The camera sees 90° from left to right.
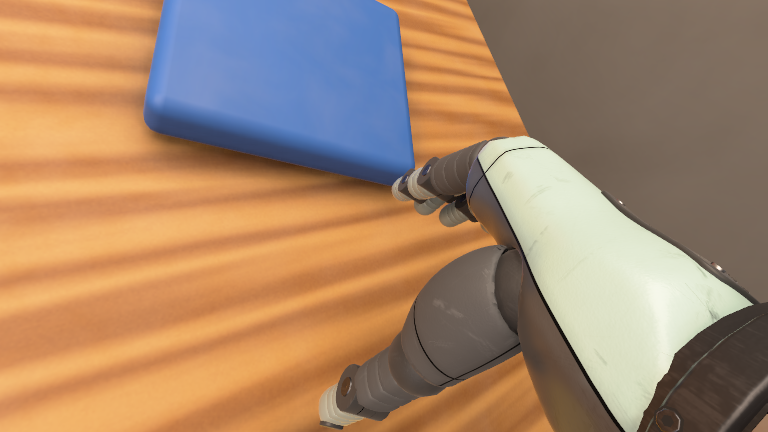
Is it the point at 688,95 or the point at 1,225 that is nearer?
the point at 1,225

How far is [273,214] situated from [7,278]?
0.134 metres

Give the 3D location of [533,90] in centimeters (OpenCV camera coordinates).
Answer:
(42.8, -35.9, 110.3)

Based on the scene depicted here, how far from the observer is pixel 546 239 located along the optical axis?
0.089 metres

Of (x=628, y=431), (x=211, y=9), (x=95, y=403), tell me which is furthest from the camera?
(x=211, y=9)

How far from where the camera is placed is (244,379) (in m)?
0.219

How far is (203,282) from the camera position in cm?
22.5

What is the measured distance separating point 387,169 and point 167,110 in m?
0.150

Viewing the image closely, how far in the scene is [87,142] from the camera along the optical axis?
0.711 ft

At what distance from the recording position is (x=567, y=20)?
1001mm

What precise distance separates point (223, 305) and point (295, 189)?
0.309 ft

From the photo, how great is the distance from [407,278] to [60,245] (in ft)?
0.712

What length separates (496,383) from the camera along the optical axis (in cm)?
32.1

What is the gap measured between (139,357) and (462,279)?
0.598 ft

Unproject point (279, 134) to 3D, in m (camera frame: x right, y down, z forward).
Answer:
(-0.068, -0.053, 0.249)

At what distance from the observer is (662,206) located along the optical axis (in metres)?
0.913

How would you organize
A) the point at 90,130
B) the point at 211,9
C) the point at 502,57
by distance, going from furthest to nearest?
1. the point at 502,57
2. the point at 211,9
3. the point at 90,130

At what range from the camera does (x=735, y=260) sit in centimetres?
82.9

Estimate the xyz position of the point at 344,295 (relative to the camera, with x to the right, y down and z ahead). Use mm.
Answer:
(-28, 56, 272)

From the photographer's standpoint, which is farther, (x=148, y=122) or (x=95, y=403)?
(x=148, y=122)

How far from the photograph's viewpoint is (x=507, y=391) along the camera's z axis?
0.325 m

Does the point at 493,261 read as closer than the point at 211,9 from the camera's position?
Yes
